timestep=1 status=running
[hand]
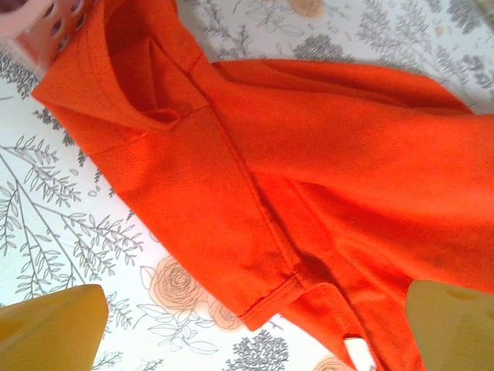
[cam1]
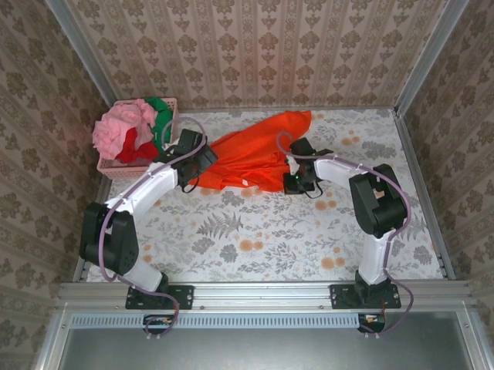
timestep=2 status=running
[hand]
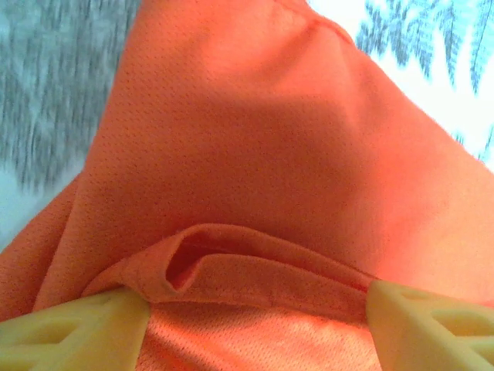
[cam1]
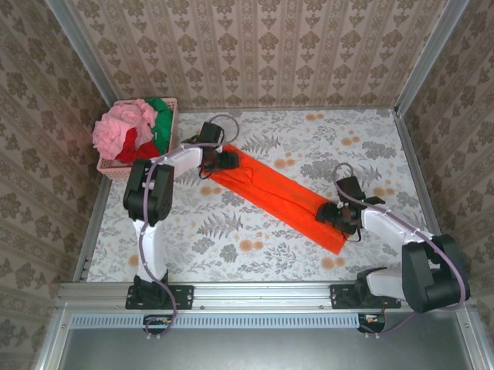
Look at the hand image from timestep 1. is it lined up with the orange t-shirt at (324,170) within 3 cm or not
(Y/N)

N.

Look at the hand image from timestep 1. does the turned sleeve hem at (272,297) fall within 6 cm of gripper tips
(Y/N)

N.

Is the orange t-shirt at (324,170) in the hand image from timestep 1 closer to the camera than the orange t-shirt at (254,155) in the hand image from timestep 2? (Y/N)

N.

